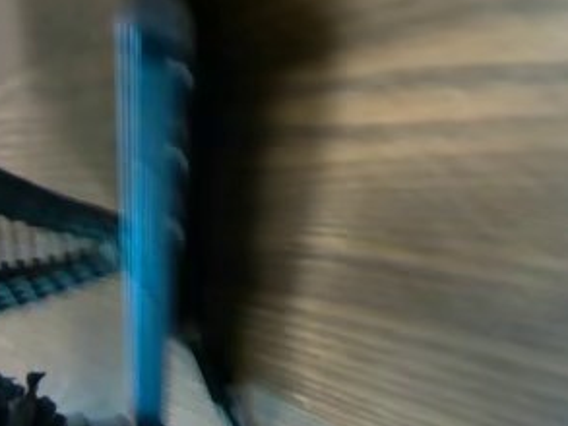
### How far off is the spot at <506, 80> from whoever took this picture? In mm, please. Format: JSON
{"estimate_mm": 95}

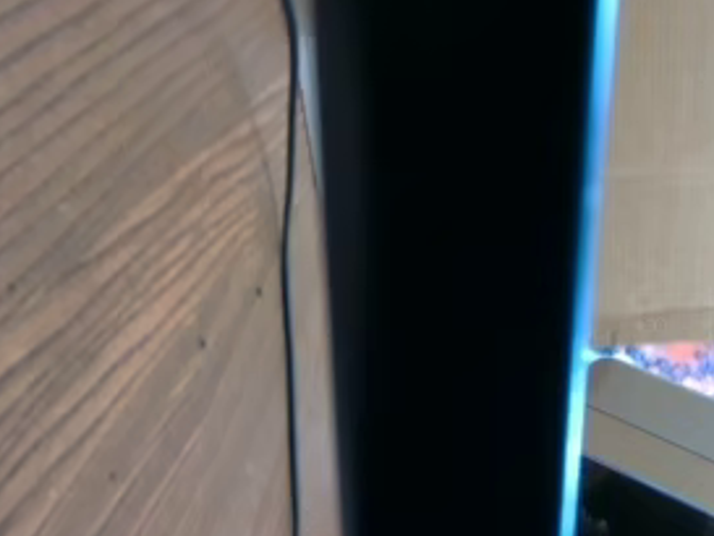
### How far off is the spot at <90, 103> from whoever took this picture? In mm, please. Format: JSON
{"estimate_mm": 271}

